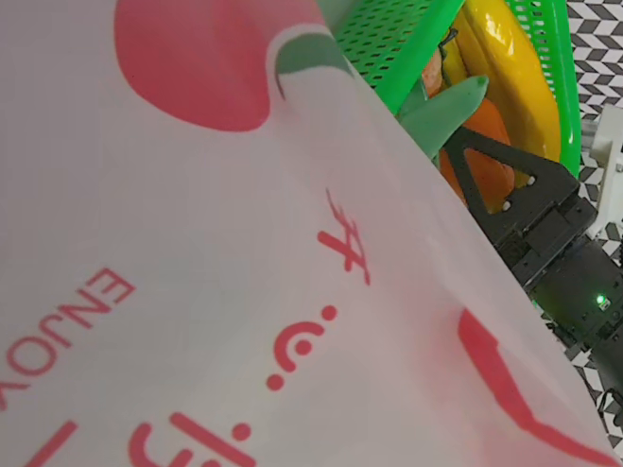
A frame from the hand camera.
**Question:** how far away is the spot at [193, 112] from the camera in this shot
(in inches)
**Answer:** 6.1 inches

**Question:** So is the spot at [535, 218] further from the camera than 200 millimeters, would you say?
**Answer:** yes

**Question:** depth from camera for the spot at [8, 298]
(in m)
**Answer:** 0.130 meters

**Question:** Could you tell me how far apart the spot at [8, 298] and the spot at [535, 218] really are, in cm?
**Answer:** 30.7 centimeters

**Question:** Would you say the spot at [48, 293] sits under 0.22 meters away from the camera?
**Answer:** yes

